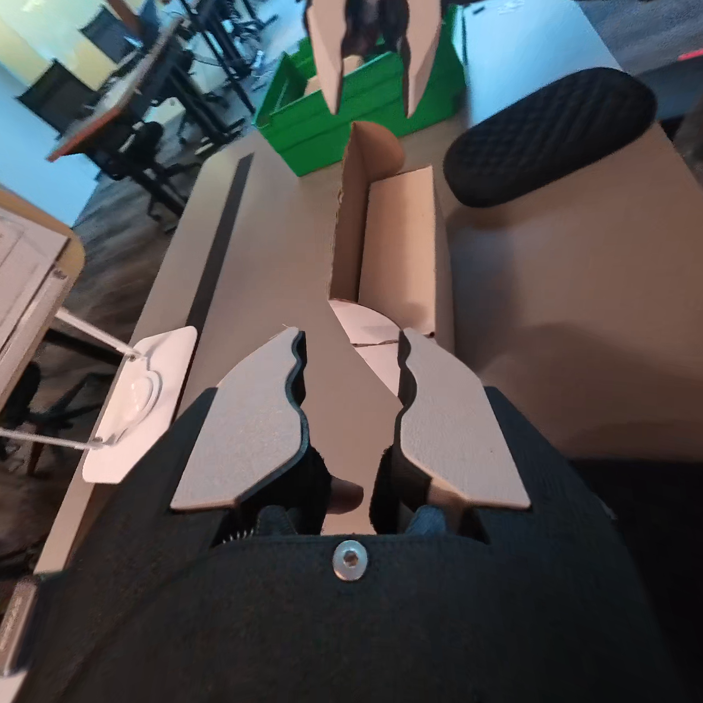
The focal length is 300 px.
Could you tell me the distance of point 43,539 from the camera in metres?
1.543

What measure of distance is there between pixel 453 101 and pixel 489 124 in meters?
0.083

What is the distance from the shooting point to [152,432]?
1.328 feet

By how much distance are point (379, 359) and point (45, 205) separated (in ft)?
18.169

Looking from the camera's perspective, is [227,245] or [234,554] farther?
[227,245]

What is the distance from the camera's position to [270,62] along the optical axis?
3244 millimetres

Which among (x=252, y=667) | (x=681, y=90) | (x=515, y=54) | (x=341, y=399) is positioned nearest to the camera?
(x=252, y=667)

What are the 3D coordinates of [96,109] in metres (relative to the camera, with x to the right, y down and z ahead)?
(-1.630, -1.549, 1.936)

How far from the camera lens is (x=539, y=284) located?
263 millimetres

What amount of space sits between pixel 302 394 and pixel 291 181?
1.771 feet

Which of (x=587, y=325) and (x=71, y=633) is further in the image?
(x=587, y=325)

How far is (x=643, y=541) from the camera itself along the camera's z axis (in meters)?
0.160

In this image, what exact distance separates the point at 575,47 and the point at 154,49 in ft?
9.069

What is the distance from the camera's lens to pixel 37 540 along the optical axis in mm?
1580

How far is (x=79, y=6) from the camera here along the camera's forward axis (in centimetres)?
347.9

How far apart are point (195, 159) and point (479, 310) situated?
3.693 meters

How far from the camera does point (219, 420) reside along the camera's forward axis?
0.081 m

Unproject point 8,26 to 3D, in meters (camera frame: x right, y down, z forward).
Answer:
(-3.751, -3.554, 3.324)

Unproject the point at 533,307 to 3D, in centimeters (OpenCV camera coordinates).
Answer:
(15.6, -3.8, 25.7)

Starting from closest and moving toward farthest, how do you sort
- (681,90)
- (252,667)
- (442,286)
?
1. (252,667)
2. (442,286)
3. (681,90)

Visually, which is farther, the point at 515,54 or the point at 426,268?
the point at 515,54

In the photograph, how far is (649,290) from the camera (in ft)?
0.737

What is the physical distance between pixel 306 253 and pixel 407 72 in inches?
9.76
